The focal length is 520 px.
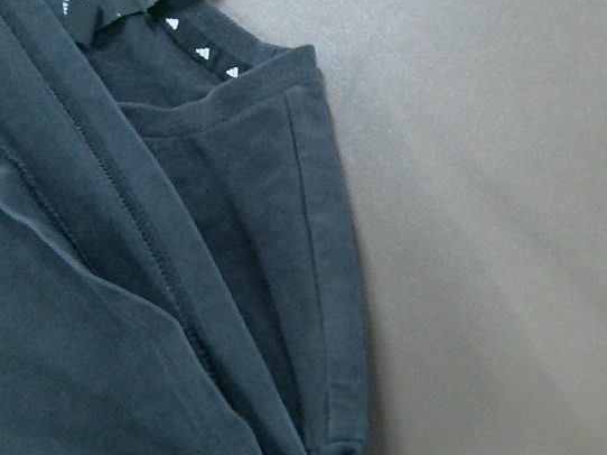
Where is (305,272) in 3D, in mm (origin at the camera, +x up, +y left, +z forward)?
(-17, -1, 199)

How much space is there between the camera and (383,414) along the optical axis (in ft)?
0.621

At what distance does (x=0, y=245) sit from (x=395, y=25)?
0.639ft

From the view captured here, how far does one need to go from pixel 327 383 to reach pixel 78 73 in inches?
6.67

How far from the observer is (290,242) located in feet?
0.664

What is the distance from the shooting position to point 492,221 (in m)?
0.194

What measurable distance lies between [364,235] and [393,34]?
8.5 cm

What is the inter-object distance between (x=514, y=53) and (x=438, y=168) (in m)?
0.054

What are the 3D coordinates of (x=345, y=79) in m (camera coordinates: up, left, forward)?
(0.062, -0.017, 0.216)

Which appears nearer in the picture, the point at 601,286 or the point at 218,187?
the point at 601,286

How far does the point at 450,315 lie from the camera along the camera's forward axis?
0.191 metres

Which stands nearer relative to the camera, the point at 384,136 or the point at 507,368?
the point at 507,368

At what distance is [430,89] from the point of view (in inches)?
8.17

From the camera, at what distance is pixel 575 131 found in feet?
0.635

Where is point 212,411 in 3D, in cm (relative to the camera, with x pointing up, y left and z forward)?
(-6.7, 3.3, 18.8)

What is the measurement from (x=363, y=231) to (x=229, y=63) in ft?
0.304

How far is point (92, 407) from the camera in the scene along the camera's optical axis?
0.201 meters

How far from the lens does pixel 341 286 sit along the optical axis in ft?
0.643

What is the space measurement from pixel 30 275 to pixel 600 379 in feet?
0.732

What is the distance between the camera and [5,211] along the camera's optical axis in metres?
0.226

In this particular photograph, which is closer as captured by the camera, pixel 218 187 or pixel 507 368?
pixel 507 368
